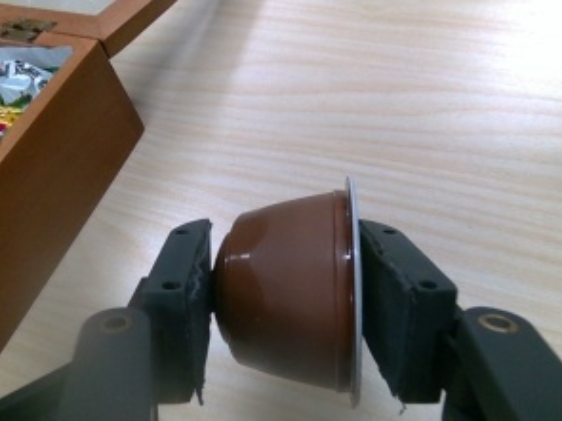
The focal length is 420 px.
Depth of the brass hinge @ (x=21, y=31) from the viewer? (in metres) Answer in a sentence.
The distance from the camera to the brass hinge @ (x=21, y=31) is 0.18 m.

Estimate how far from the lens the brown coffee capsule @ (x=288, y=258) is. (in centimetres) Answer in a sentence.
The distance between the lens and the brown coffee capsule @ (x=288, y=258) is 9 cm.

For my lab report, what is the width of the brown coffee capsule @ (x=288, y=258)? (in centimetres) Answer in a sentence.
The brown coffee capsule @ (x=288, y=258) is roughly 3 cm across.

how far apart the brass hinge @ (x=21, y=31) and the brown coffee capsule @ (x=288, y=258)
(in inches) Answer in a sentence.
distance from the brass hinge @ (x=21, y=31) to the brown coffee capsule @ (x=288, y=258) is roughly 6 in

